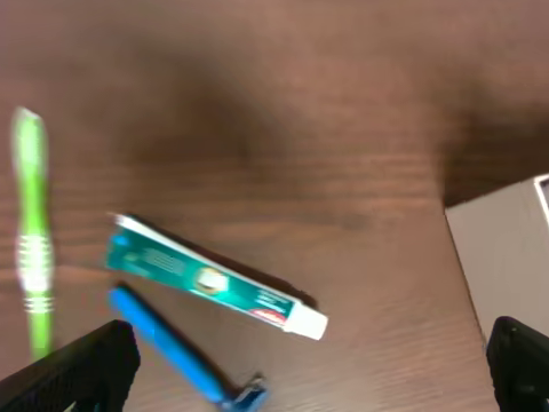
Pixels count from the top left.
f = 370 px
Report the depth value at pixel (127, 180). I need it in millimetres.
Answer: 254 mm
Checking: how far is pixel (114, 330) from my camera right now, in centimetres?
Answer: 9.0 cm
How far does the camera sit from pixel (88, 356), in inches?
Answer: 3.1 in
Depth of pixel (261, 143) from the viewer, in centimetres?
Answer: 27.1 cm
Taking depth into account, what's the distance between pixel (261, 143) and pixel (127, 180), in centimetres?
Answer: 9.4 cm
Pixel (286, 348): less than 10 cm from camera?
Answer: No
